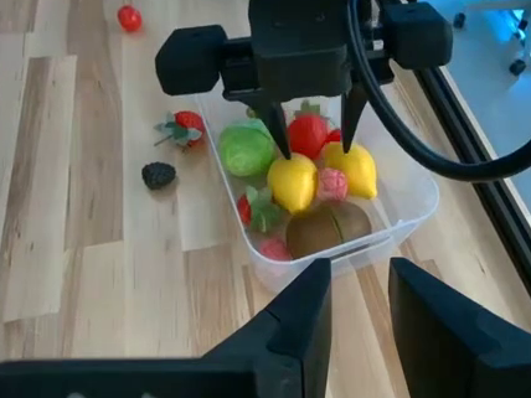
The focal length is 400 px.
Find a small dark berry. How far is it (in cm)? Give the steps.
Position in the image: (159, 174)
Edges: (142, 176), (175, 176)
Size in the image = 175 - 142 = 33 px
Physical size ≈ 2.6 cm
Depth = focal length × physical size / size in the image = 400 × 2.6 / 33 = 31.5 cm
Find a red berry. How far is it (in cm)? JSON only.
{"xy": [128, 14], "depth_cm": 42.7}
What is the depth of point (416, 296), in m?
0.081
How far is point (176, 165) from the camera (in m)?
0.362
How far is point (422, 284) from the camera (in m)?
0.087
